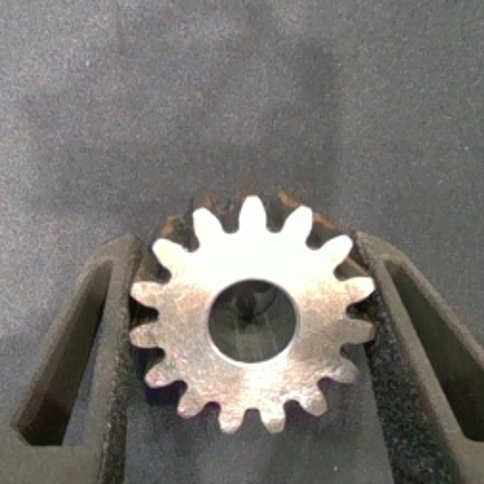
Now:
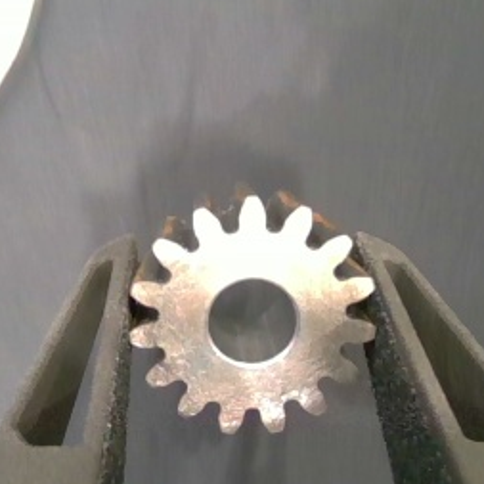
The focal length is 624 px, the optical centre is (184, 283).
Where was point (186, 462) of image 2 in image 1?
hidden
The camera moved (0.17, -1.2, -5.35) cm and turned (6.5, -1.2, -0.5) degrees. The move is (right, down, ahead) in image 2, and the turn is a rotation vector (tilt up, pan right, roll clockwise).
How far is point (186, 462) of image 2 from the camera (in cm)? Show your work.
In image 1: hidden, so can't triangulate
Estimated depth ~ 18.5 cm
